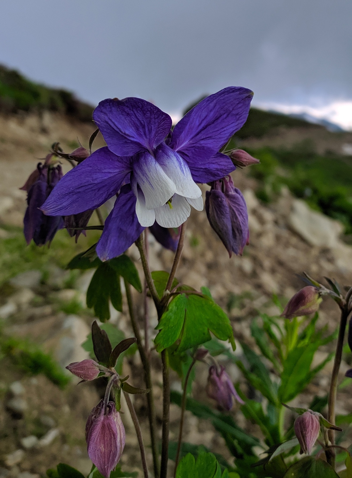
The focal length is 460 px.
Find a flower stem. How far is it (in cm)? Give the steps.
Position in the image: (334, 383)
Endpoints: (328, 463), (344, 306)
Apparent span = sqrt((344 - 328)^2 + (463 - 306)^2) = 158 px
Physical span ≈ 5.7 cm
Depth = focal length * physical span / apparent span = 460 * 5.7 / 158 = 16.6 cm
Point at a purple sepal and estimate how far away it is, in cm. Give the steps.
Position in the image: (88, 184)
Endpoints: (45, 213), (129, 157)
Apparent span = sqrt((129 - 45)^2 + (213 - 157)^2) = 101 px
Physical span ≈ 3.0 cm
Depth = focal length * physical span / apparent span = 460 * 3.0 / 101 = 13.7 cm
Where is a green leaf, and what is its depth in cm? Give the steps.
Position in the image: (192, 324)
Endpoints: (156, 327), (227, 319)
Apparent span = sqrt((227 - 156)^2 + (327 - 319)^2) = 71 px
Physical span ≈ 2.4 cm
Depth = focal length * physical span / apparent span = 460 * 2.4 / 71 = 15.5 cm
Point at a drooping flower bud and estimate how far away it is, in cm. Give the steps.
Position in the image: (228, 215)
Endpoints: (219, 180), (238, 253)
Apparent span = sqrt((238 - 219)^2 + (253 - 180)^2) = 75 px
Physical span ≈ 2.6 cm
Depth = focal length * physical span / apparent span = 460 * 2.6 / 75 = 15.9 cm
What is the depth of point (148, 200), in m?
0.141
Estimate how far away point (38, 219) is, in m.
0.172
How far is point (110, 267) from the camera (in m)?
0.172
